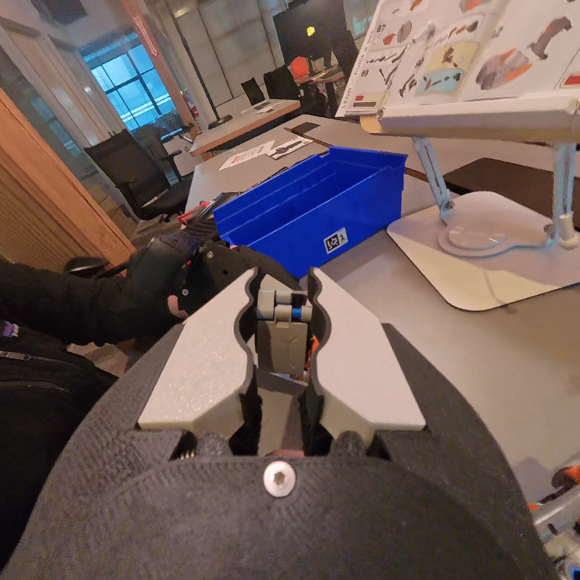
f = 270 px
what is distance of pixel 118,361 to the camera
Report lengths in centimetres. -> about 133.7 cm
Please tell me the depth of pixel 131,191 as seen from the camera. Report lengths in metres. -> about 2.203 m
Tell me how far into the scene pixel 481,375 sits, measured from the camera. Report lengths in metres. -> about 0.245 m
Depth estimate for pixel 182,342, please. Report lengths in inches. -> about 3.3 in
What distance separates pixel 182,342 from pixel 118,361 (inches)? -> about 61.2 in
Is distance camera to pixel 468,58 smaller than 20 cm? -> no
